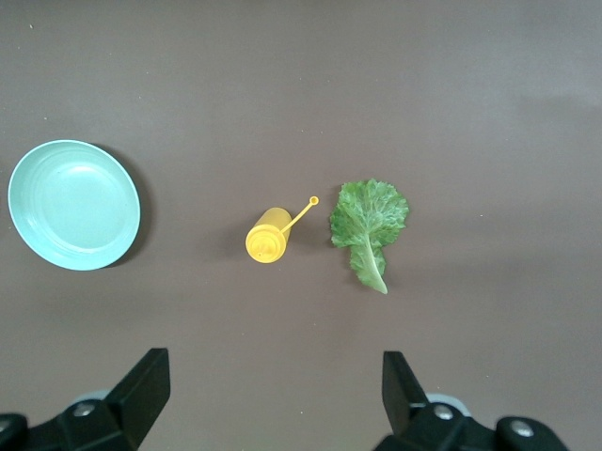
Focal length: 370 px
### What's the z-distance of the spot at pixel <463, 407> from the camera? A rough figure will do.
63 cm

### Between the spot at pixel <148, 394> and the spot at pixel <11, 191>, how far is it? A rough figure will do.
57 cm

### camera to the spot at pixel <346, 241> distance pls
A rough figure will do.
55 cm

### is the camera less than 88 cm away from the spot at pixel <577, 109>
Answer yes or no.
yes

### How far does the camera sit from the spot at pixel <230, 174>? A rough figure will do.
55 cm

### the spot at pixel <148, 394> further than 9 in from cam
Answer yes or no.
no

